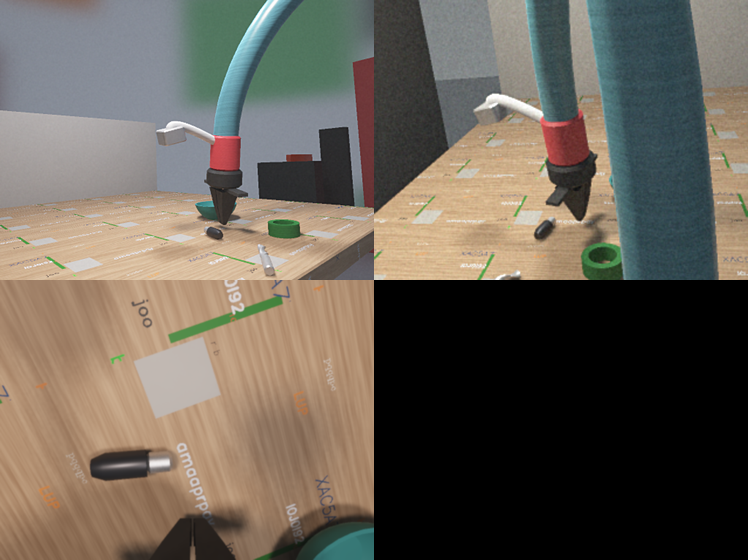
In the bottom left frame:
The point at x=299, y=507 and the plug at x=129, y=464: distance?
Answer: 0.116 metres
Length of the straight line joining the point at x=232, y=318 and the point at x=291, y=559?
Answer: 0.166 metres
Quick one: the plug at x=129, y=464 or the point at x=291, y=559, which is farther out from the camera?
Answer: The point at x=291, y=559
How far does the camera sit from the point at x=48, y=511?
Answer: 0.154 metres
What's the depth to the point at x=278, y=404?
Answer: 0.158 metres
